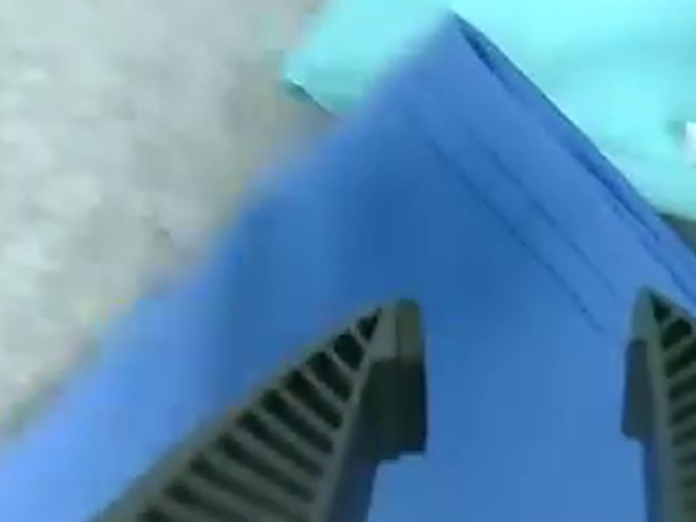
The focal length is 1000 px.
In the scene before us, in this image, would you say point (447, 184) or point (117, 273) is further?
point (117, 273)

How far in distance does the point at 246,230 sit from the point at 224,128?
1.89 inches

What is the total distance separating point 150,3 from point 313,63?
75 mm

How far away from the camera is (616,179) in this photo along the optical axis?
7.58 inches

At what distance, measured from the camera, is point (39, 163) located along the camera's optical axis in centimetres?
26.4

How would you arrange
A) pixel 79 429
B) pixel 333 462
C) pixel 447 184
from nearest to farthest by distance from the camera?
1. pixel 333 462
2. pixel 447 184
3. pixel 79 429

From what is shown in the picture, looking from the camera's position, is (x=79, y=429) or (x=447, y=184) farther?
(x=79, y=429)

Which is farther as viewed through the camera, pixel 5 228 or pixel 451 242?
pixel 5 228

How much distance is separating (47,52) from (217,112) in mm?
50

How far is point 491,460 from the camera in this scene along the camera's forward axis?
0.673 feet

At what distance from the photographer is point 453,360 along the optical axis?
0.20 m

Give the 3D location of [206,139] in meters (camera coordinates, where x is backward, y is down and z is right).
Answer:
(-0.255, -0.030, -0.035)

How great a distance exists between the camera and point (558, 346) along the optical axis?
19.8 cm

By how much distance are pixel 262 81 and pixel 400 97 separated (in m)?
0.07

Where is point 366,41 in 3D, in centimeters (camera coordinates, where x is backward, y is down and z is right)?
(-21.0, -4.6, 0.4)

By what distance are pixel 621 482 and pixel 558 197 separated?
0.06 m

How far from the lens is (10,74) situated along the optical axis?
0.27 meters

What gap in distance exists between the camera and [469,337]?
20.3 cm

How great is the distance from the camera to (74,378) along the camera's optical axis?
0.25 m

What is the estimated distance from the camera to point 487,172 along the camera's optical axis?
19.6cm

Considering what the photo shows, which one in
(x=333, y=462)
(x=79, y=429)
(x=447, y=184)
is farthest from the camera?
(x=79, y=429)

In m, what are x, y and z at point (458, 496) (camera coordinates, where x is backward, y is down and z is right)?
(-0.207, 0.047, 0.022)

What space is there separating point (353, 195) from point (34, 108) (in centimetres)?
10.4
